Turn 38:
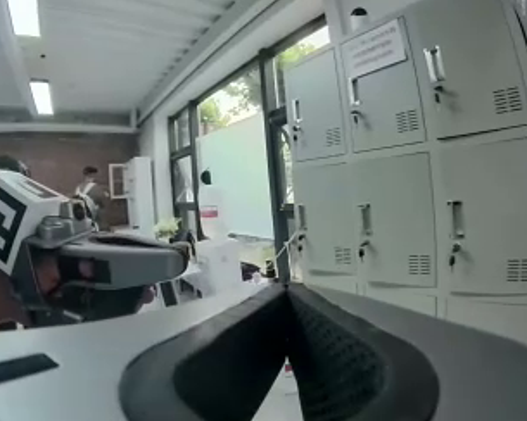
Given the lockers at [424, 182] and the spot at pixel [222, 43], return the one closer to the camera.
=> lockers at [424, 182]
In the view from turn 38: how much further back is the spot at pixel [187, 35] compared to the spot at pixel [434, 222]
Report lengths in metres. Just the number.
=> 1.607
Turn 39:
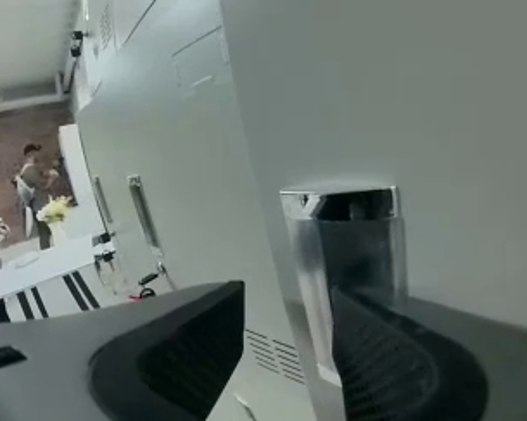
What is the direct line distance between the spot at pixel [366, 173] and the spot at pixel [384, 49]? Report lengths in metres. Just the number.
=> 0.055
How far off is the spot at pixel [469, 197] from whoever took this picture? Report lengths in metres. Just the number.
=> 0.094
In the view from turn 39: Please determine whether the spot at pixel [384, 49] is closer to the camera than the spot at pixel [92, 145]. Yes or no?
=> Yes
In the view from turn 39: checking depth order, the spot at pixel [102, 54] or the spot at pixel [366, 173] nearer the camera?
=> spot at pixel [366, 173]
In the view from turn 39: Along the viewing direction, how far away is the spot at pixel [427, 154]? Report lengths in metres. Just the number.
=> 0.098
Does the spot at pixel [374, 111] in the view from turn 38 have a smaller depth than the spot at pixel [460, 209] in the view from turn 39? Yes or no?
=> No
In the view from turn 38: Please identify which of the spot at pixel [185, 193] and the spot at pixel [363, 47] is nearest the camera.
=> spot at pixel [363, 47]
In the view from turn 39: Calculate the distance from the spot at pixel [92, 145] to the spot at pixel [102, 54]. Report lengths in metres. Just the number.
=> 0.184
